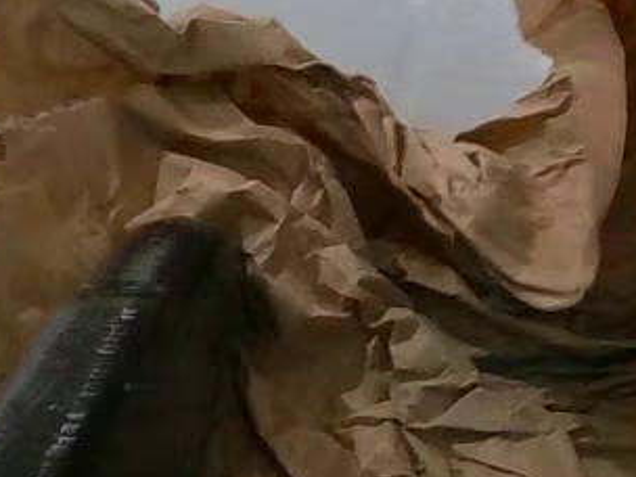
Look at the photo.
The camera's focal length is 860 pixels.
distance the point at 411,421 and the point at 409,82
Use inches. Leave out the unit. -> 3.6
distance the point at 57,122 and the point at 105,191
Use inches. Leave out the unit. -> 0.5
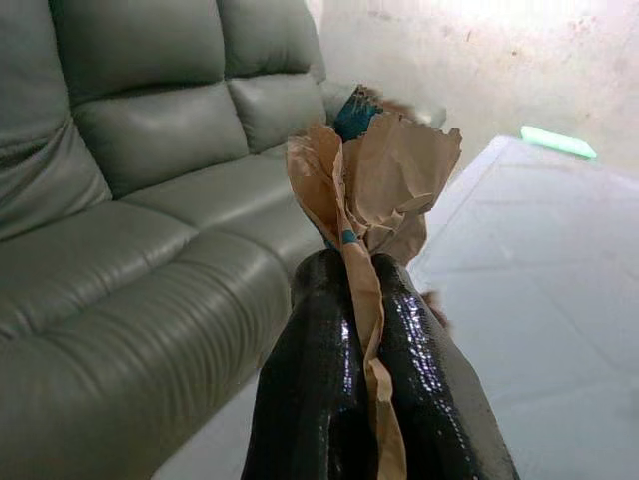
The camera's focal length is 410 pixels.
distance the crumpled brown paper wad at 374,185 and the point at 438,153
Use inches. Leave out the unit. -> 0.9
distance the point at 488,164 and the point at 393,123
Use inches. Leave out the unit. -> 22.2
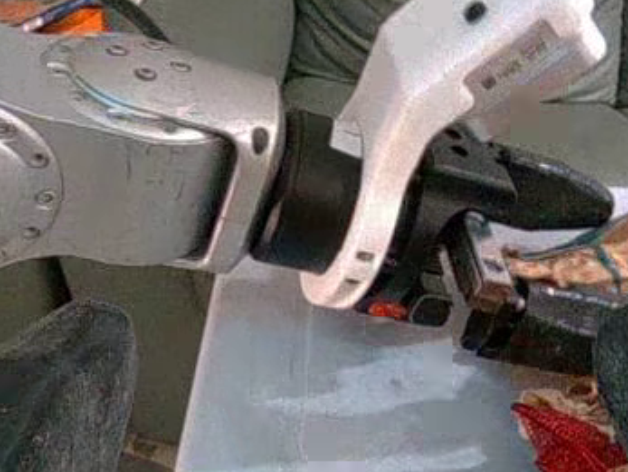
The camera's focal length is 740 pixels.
distance the point at 480,413 and the point at 547,386
Use inches. Leave out the unit. -> 1.0
distance the point at 592,236 and the point at 426,413
Use inches. Leave out the unit. -> 4.3
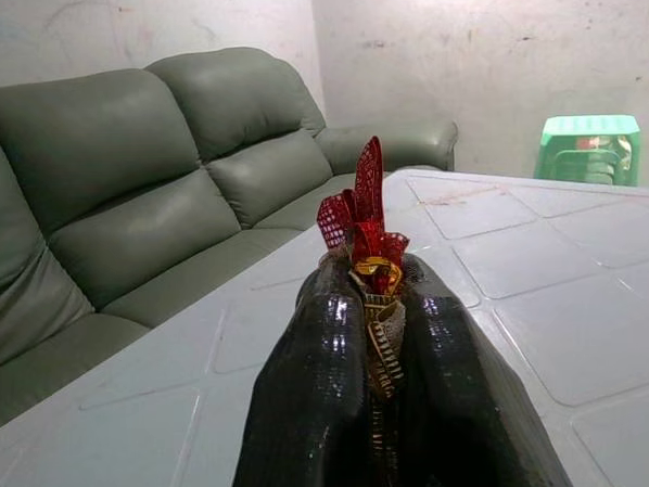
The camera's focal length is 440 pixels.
distance the point at 206,473 and the small red wrapper at 360,221
Use inches. Leave out the unit. -> 9.0
distance the point at 587,297 and the point at 545,438
Use inches. Leave out the unit. -> 13.9
